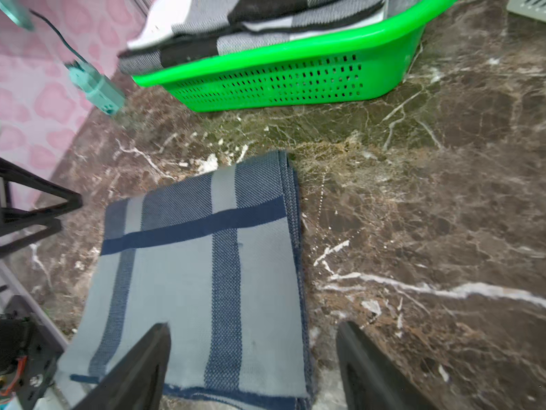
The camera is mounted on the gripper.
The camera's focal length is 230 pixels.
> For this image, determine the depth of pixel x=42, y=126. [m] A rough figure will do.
roughly 0.51 m
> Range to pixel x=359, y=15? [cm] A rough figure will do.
roughly 19 cm
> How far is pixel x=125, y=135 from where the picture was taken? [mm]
roughly 441 mm
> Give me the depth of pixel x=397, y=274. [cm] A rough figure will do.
roughly 20 cm
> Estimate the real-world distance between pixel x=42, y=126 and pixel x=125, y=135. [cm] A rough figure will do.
roughly 28 cm
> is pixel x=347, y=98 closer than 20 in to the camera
yes
